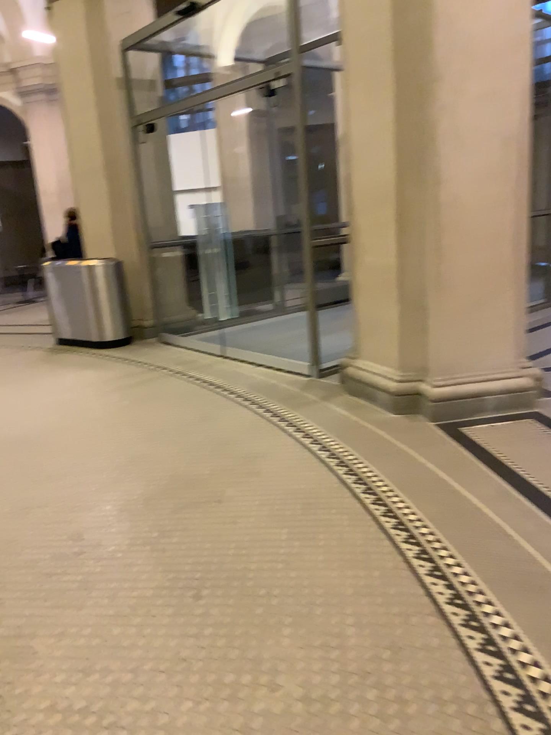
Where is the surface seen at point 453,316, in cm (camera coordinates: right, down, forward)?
(116, -28, 395)

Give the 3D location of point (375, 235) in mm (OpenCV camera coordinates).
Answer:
(687, -837, 4117)

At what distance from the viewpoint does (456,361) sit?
13.3 ft

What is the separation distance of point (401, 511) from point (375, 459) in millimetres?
621

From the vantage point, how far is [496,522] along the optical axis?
106 inches

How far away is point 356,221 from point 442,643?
2.94m

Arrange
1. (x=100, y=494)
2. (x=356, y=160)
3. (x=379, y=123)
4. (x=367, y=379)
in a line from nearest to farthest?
1. (x=100, y=494)
2. (x=379, y=123)
3. (x=356, y=160)
4. (x=367, y=379)

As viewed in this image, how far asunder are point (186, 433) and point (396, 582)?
2072 millimetres

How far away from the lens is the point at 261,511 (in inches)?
117

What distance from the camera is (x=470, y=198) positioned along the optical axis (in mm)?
3783

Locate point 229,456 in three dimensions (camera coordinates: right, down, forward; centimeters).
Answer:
(-27, 58, 365)

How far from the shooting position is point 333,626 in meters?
2.11

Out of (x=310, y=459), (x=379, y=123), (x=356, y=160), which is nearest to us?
(x=310, y=459)

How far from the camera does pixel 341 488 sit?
3.14 m

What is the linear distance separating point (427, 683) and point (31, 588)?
1.57 meters

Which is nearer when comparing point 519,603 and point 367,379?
point 519,603

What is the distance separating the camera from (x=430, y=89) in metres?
3.60

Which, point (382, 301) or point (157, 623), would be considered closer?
point (157, 623)

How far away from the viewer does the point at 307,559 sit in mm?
2525

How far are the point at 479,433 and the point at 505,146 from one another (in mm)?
1796

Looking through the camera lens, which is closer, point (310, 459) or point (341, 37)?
point (310, 459)

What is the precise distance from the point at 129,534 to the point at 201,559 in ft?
1.45

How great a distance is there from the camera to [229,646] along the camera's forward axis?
2047 millimetres
